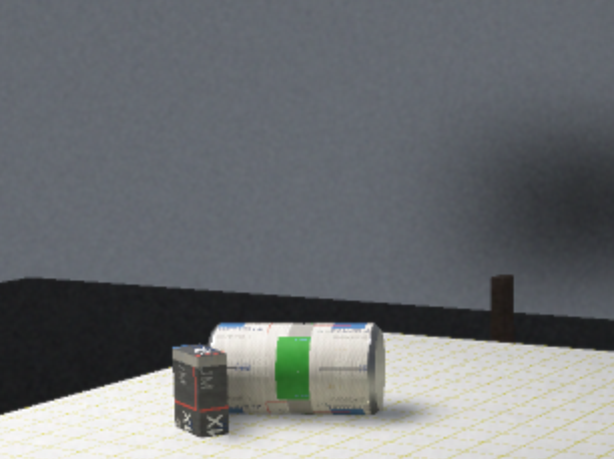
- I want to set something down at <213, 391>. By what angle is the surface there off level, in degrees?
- 90°.
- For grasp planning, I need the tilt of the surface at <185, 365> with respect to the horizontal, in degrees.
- 89°.
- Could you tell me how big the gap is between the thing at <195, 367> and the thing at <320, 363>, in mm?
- 5 millimetres.
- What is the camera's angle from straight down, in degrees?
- 84°.
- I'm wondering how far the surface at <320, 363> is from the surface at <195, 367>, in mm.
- 91 millimetres.
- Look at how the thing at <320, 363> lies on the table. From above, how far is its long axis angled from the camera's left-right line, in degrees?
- 10°.
